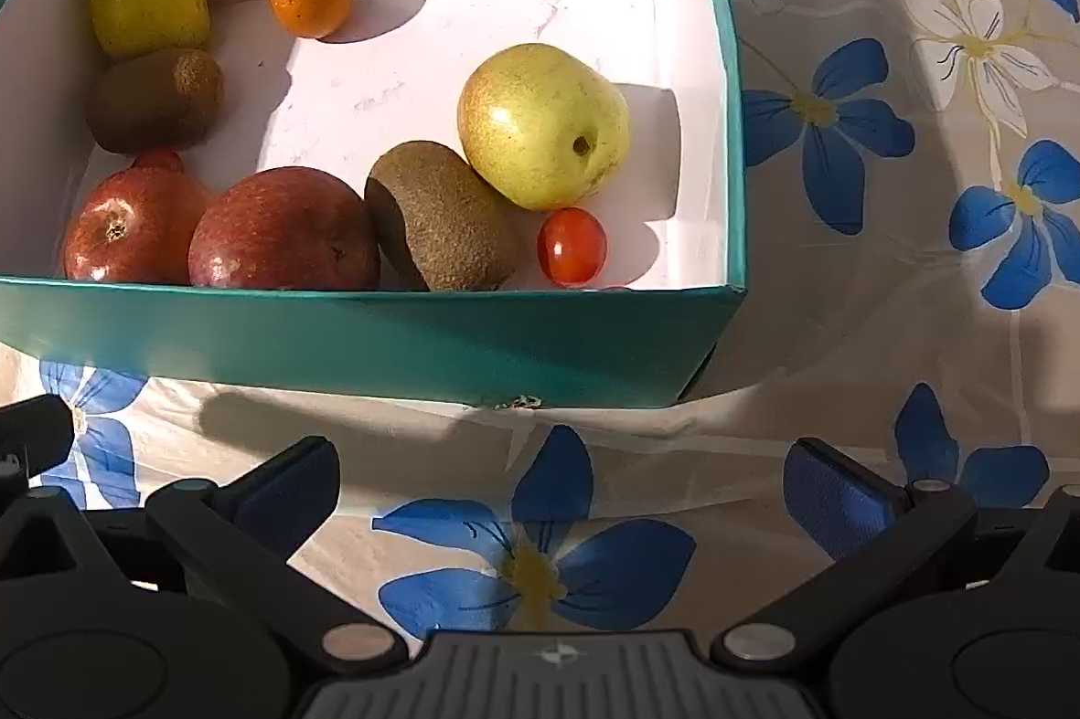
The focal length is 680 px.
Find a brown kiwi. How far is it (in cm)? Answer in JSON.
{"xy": [441, 224], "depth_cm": 22.1}
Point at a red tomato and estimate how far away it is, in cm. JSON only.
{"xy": [573, 240], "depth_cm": 23.4}
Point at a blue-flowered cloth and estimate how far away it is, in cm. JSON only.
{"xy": [1015, 212], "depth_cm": 25.7}
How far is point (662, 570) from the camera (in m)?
0.211
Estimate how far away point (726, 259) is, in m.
0.139
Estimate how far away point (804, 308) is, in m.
0.242
